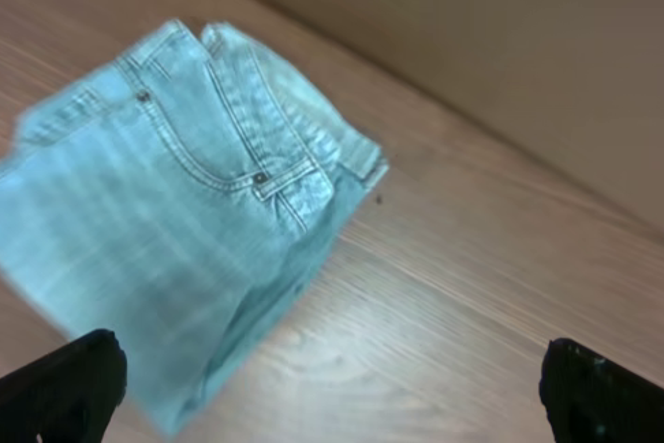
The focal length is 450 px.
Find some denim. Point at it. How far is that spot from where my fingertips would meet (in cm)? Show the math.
Where the fingertips would meet: at (329, 355), depth: about 9.5 cm
Denim: at (157, 212), depth: about 32.6 cm
Ahead = object depth - fingertip depth = 32.6 - 9.5 = 23.1 cm
Right of the fingertips: about -12.9 cm
Down from the fingertips: about -2.3 cm
Straight-line distance = sqrt(ahead^2 + right^2 + down^2) = sqrt(23.1^2 + (-12.9)^2 + (-2.3)^2) = 26.6 cm
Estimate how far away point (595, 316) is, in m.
0.423
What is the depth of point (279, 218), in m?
0.339
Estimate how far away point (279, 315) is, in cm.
36.8
